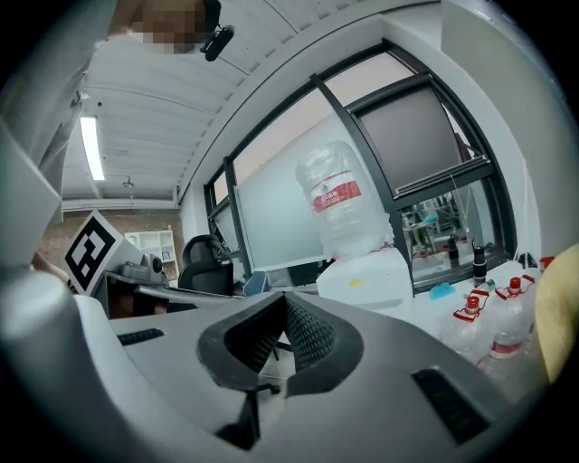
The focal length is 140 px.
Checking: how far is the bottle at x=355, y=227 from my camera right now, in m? 0.435
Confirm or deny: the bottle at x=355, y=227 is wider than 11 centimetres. Yes
